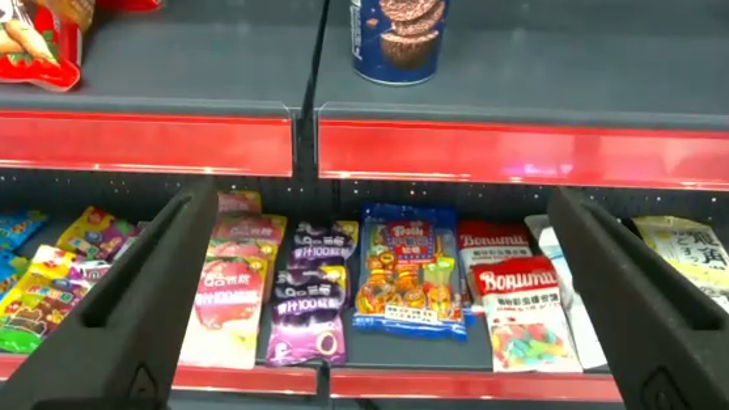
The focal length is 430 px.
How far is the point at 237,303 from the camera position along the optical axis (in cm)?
60.5

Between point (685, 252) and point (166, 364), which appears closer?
point (166, 364)

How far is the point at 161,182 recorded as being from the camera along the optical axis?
0.78 m

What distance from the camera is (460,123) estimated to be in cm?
28.5

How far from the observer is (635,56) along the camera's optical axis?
0.36 m

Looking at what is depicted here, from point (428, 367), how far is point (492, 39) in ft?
1.38

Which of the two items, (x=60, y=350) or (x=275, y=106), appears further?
(x=275, y=106)

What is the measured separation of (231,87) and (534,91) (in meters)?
0.22

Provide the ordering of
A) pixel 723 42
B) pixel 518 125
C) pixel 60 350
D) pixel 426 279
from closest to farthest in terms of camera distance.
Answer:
pixel 60 350 < pixel 518 125 < pixel 723 42 < pixel 426 279

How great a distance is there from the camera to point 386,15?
287mm

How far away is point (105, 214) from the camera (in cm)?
75.7

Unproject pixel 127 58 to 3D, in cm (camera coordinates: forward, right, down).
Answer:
(33.7, -18.7, -11.6)

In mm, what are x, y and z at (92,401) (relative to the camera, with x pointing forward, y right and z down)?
(61, -40, 29)

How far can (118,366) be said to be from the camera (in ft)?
0.23

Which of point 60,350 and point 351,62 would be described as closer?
point 60,350

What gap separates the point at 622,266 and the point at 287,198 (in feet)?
2.30

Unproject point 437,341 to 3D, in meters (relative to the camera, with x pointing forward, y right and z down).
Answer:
(0.604, 0.105, 0.194)

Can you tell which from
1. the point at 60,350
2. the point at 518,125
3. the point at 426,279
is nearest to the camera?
the point at 60,350

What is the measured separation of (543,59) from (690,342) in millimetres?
325

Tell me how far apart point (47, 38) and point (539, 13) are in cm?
42.1

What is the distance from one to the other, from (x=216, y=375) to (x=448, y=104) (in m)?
0.48

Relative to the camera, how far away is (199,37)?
0.37 m

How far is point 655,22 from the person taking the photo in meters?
0.42
